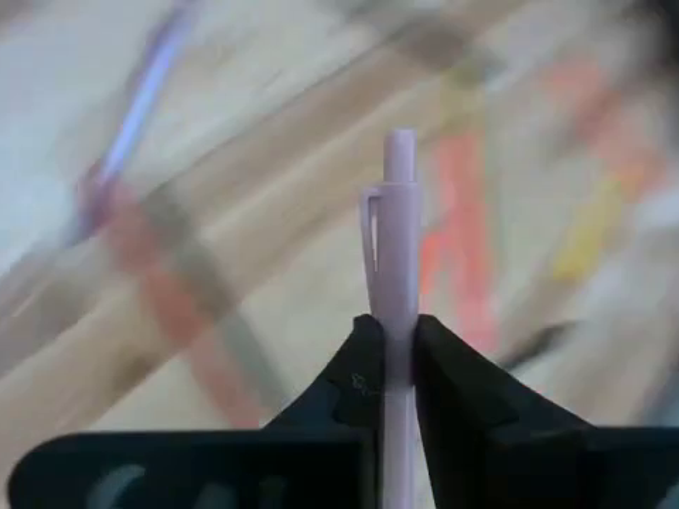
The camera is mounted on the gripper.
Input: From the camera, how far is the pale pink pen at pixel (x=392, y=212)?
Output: 10.2 cm
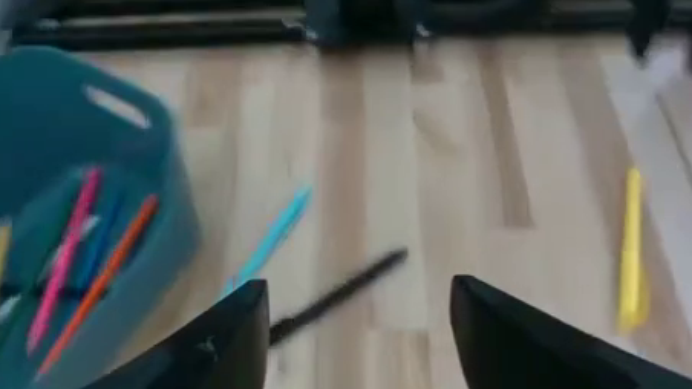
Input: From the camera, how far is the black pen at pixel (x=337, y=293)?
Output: 36.0 cm
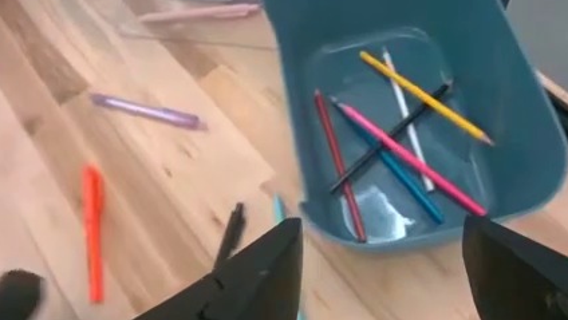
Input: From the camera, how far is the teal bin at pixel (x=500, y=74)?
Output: 33.5 cm
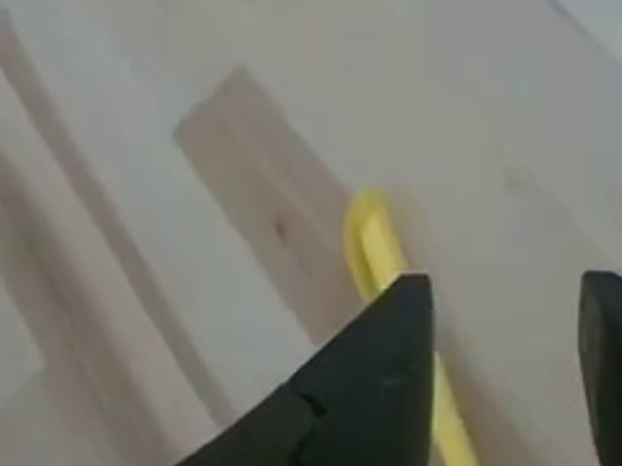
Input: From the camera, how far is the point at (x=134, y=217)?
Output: 32.1 cm
